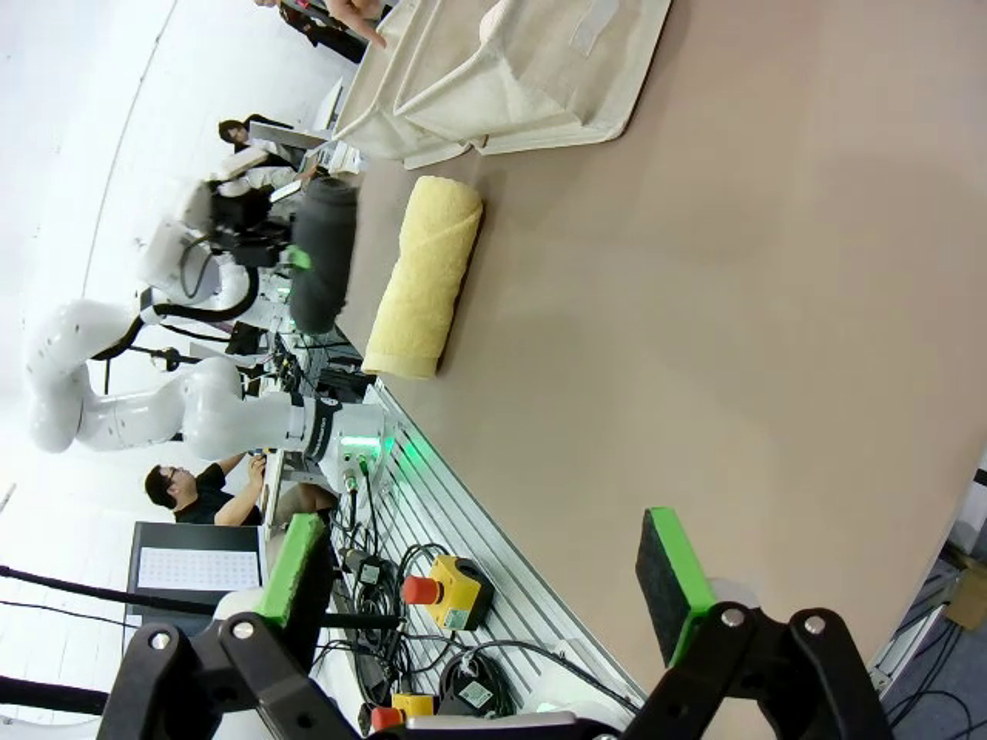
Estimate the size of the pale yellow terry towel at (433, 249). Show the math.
Real size ≈ 20.8 cm
Edge pixels: (398, 373), (453, 180)
Apparent size = √((453 - 398)² + (373 - 180)²) = 201 px
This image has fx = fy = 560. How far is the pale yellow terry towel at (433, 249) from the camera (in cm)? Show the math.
Distance = focal length · real size / apparent size = 560 · 20.8 / 201 = 58.0 cm
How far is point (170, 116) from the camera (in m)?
4.187
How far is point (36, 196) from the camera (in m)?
3.753
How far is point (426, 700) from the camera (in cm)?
71.1
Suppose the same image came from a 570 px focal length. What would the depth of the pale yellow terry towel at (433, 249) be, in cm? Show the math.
Distance = focal length · real size / apparent size = 570 · 20.8 / 201 = 59.0 cm
